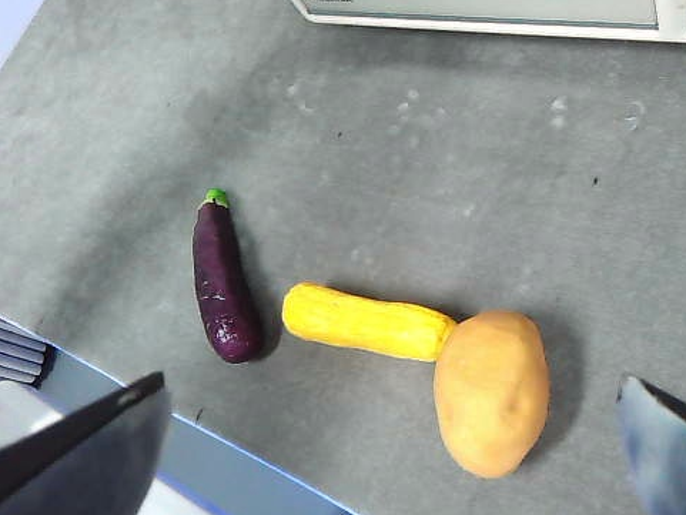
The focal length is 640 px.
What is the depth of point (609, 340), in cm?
38.3
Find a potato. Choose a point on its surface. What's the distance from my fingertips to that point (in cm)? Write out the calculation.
Where the fingertips would meet: at (396, 388), depth ≈ 13.4 cm
Potato: at (491, 384), depth ≈ 33.8 cm
Forward = object depth − fingertip depth = 33.8 − 13.4 = 20.4 cm
Right of the fingertips ≈ 5.0 cm
Down from the fingertips ≈ 3.7 cm
Distance = √(forward² + right² + down²) = √(20.4² + 5.0² + 3.7²) = 21.3 cm
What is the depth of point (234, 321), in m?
0.467
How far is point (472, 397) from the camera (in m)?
0.339
